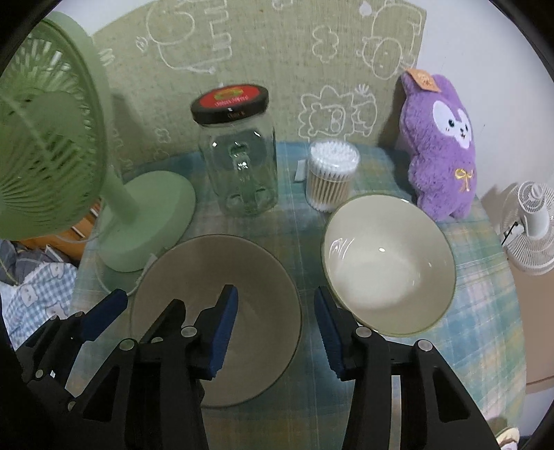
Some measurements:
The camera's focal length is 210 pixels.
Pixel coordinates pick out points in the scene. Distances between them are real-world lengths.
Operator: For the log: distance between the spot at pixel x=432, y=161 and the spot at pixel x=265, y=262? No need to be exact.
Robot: About 245 mm
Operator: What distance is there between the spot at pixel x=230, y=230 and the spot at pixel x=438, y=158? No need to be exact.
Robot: About 282 mm
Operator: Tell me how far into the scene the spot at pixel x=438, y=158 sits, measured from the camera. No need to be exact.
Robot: About 200 mm
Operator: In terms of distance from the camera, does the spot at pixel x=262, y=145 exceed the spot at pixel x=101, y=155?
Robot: Yes
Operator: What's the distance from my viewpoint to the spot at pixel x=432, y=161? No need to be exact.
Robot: About 207 mm
